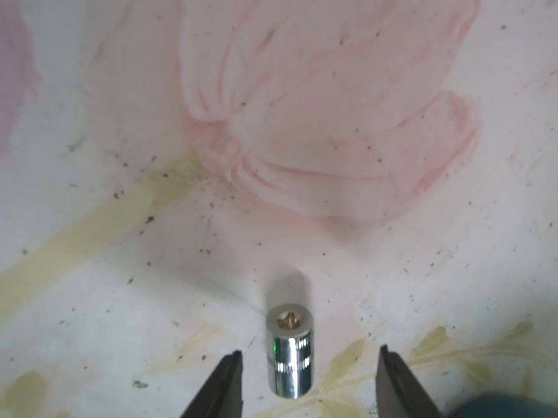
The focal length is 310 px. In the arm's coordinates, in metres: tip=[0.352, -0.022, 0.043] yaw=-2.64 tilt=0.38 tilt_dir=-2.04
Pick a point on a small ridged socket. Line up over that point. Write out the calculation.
Small ridged socket: at (290, 321)
Going straight down, the gripper lands at: (298, 340)
Gap right in the image ≈ -0.001 m
Gap up in the image ≈ 0.003 m
Image right, in the arm's axes = (cos(yaw), sin(yaw)) = (cos(-2.64), sin(-2.64)) = (-0.877, -0.481)
Image up, in the arm's axes = (-sin(yaw), cos(yaw)) = (0.481, -0.877)
Move = gap right · image right + gap up · image up = -0.001 · (-0.877, -0.481) + 0.003 · (0.481, -0.877) = (0.002, -0.002) m
New position = tip + move = (0.352, -0.022) + (0.002, -0.002) = (0.354, -0.024) m
Distance to move = √(0.002² + (-0.002)²) = 0.003 m
Lined up before moving (within 0.02 m)? 0.003 < 0.02, so yes
